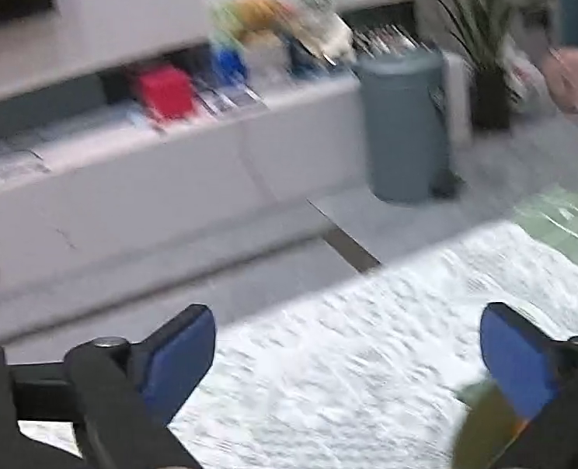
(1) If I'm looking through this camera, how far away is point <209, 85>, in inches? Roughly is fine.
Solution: 70 inches
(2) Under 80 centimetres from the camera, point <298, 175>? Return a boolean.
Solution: False
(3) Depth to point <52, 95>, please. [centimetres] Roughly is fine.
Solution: 164 centimetres
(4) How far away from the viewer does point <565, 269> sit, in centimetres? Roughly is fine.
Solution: 56 centimetres
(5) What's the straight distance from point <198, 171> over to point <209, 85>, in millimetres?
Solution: 352 millimetres
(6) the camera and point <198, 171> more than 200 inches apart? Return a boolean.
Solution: False
